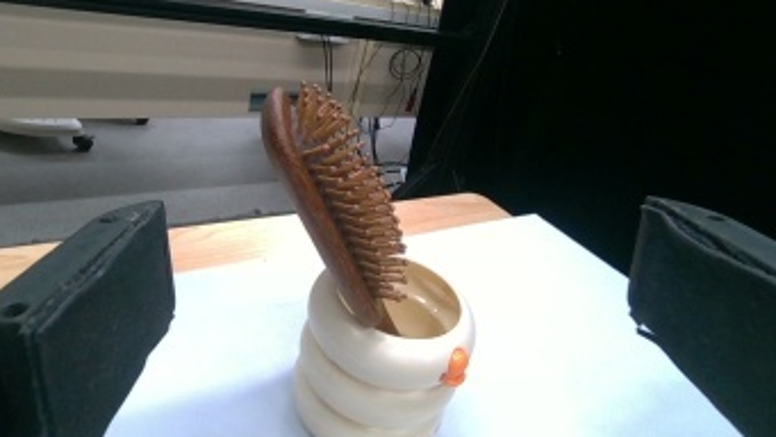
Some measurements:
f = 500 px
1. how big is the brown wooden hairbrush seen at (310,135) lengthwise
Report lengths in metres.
0.105 m
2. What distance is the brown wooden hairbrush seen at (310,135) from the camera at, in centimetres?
21.7 cm
